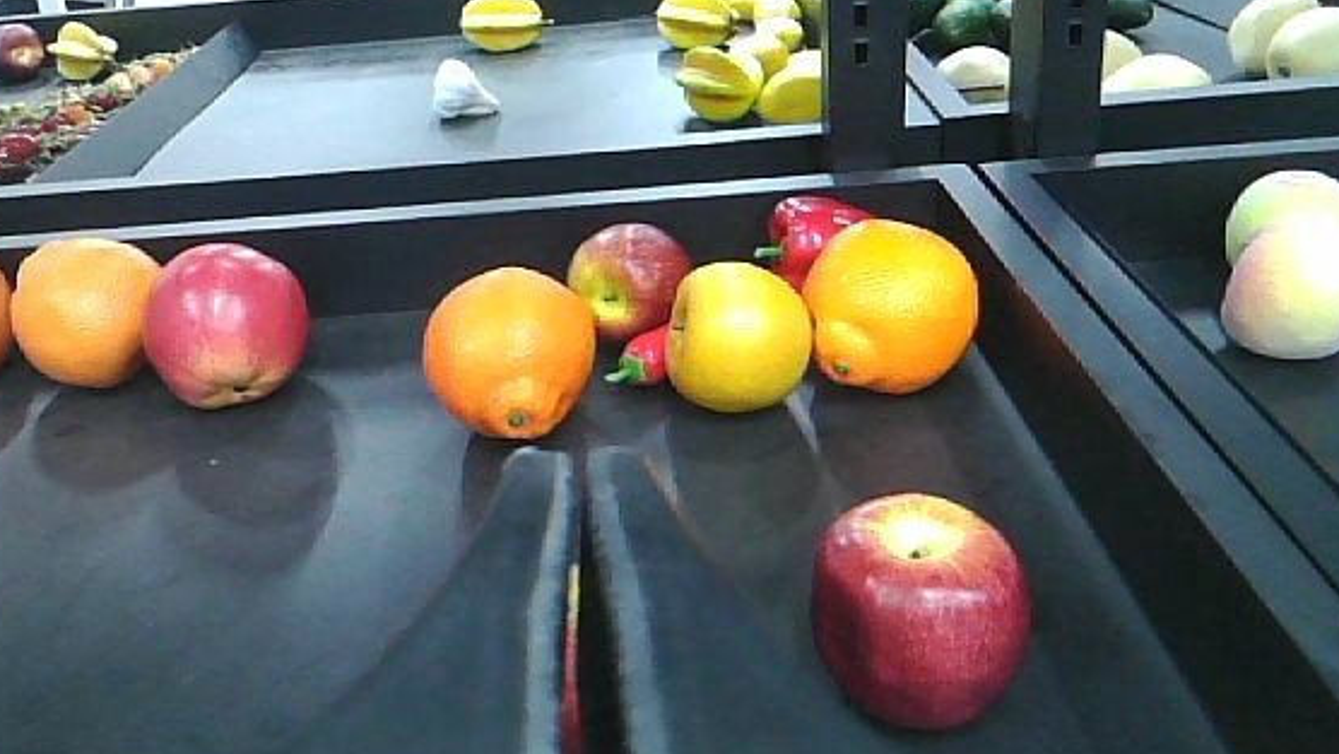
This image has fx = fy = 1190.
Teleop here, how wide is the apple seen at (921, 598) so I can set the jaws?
7.6 cm
